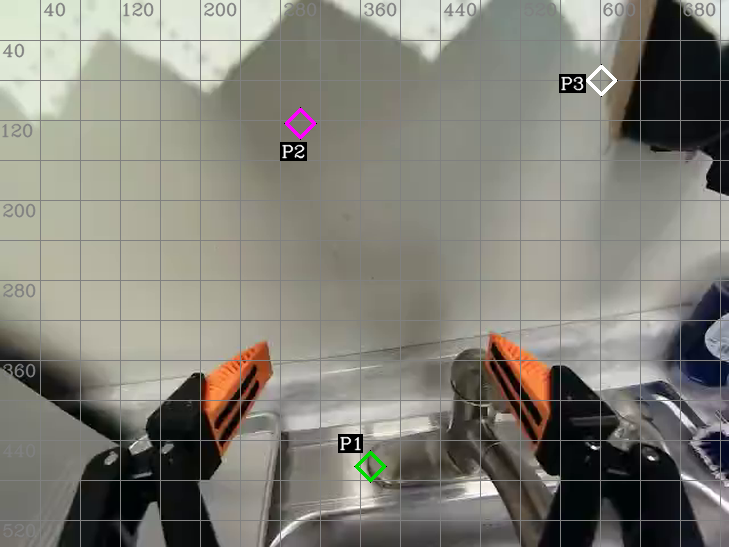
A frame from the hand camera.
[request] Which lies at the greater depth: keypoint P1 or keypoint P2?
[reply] keypoint P1
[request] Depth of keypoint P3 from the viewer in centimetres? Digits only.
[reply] 20.6
